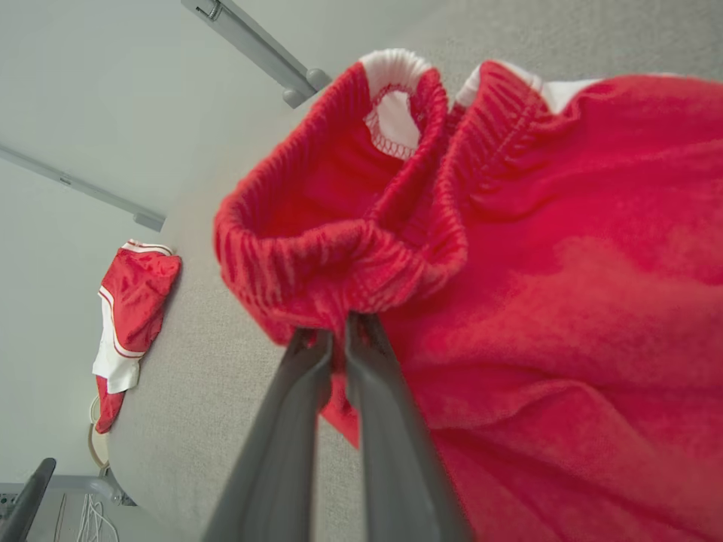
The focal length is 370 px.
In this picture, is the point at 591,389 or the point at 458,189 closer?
the point at 591,389

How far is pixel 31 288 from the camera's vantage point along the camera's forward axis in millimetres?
1004

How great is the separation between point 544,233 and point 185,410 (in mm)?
339

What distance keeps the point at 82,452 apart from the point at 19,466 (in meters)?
0.158

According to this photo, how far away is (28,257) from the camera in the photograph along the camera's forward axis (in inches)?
39.81

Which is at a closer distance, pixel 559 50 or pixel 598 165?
pixel 598 165

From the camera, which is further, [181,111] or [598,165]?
[181,111]

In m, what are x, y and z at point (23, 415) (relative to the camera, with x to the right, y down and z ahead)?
(-0.949, 0.411, 0.934)

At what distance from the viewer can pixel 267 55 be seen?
656 mm

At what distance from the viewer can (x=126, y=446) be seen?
0.443 m

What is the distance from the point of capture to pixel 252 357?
0.282 meters

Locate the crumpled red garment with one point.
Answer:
(596,263)

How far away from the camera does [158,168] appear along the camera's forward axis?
1034 millimetres

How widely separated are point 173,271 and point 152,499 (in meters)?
0.254

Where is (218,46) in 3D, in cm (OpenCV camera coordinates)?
(-25.6, -40.7, 64.0)

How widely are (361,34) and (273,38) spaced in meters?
0.155

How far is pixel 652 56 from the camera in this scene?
0.166 metres

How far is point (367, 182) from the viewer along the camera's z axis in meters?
0.132
